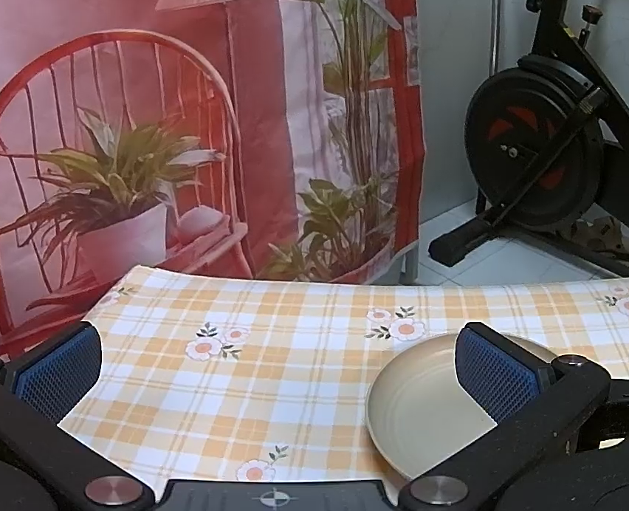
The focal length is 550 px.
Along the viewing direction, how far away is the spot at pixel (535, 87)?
Looks like 135 cm.
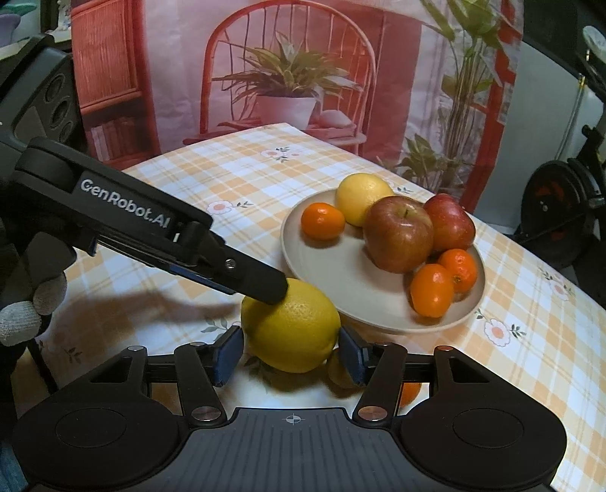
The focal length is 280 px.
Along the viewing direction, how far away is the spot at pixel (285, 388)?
Looks like 17 cm.
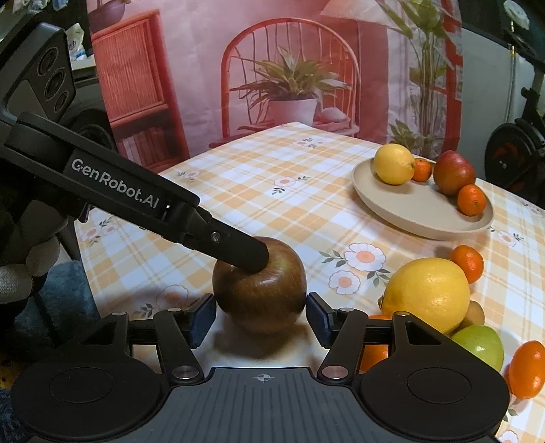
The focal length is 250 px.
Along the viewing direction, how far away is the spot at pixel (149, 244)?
Looks like 28 cm.
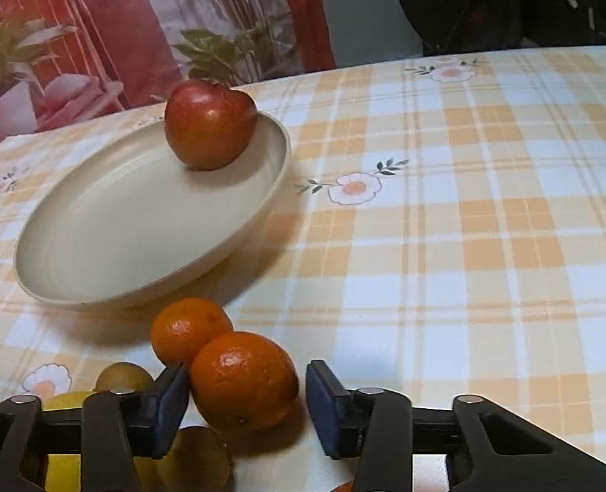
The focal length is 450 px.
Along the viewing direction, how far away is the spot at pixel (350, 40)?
Looks like 136 cm.
